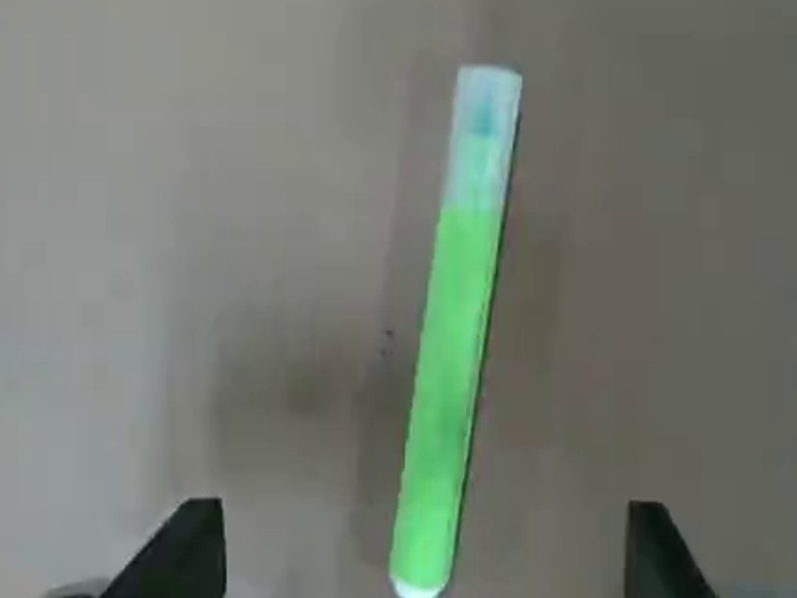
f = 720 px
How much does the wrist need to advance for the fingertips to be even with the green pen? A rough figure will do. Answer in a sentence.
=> Moving straight along its axis, the tool tip reaches the level of the green pen after 17 mm.
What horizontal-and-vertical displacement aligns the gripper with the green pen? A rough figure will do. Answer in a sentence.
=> To point right at the green pen, I need to shift 5 mm to the right and 35 mm up.
